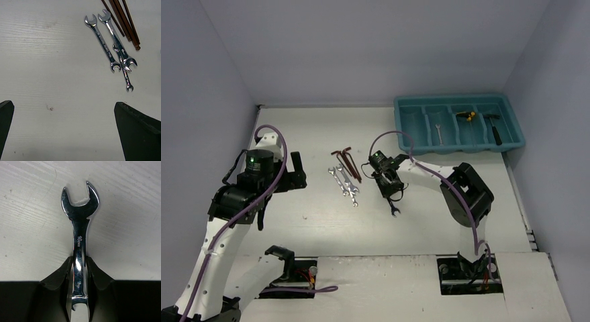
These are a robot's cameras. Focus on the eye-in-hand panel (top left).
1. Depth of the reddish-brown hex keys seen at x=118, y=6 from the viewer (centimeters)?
Roughly 41.0 centimeters
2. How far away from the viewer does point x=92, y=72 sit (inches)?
Roughly 15.8 inches
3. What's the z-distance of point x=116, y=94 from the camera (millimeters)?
Roughly 410 millimeters
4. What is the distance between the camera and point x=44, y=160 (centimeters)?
Roughly 37.3 centimeters
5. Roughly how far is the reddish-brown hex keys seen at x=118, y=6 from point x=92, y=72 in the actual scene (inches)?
Roughly 6.5 inches
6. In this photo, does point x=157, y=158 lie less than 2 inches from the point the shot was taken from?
No
